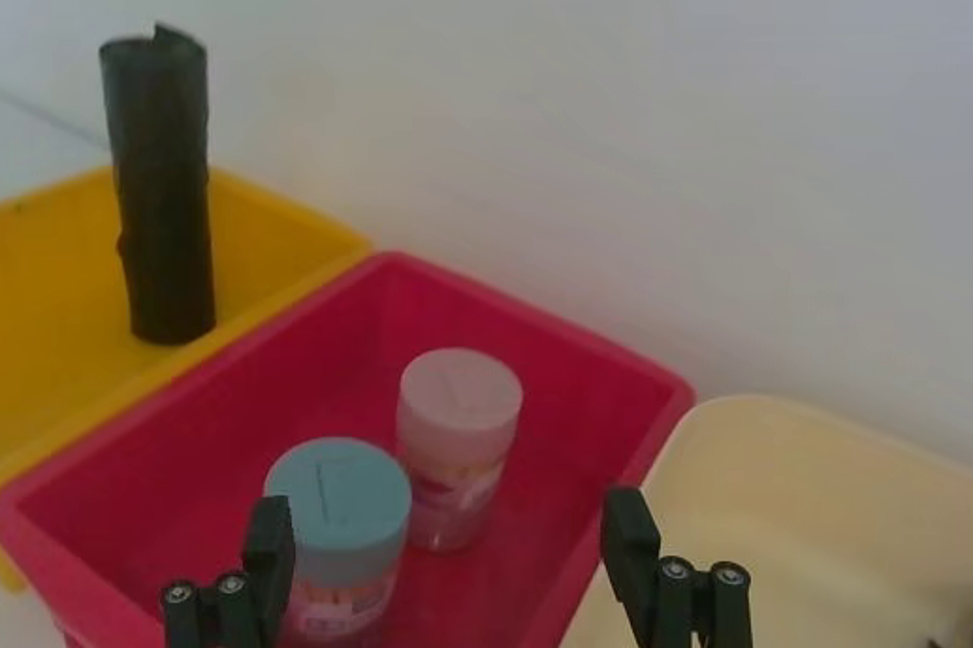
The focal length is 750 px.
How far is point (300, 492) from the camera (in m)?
0.25
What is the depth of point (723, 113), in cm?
35.1
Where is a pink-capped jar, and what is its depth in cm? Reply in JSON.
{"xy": [462, 439], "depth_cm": 28.7}
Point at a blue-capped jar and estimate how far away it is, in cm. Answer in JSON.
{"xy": [339, 515], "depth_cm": 24.2}
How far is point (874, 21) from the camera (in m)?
0.30
